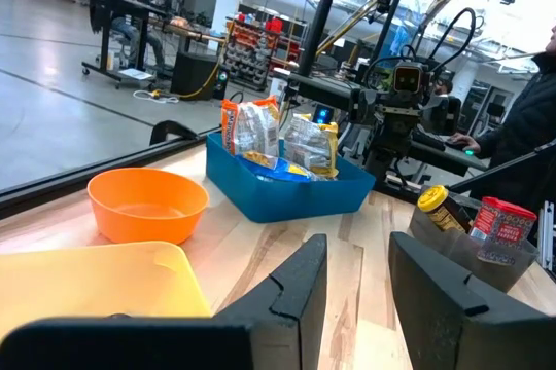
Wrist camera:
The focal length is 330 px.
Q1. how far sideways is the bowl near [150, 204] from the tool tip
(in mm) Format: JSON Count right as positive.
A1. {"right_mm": -228}

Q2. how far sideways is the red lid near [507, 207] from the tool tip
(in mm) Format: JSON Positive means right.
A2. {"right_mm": 228}

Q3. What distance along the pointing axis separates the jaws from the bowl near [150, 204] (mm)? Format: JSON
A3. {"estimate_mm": 277}

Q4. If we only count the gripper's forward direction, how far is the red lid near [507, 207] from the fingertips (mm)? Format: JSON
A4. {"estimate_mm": 314}

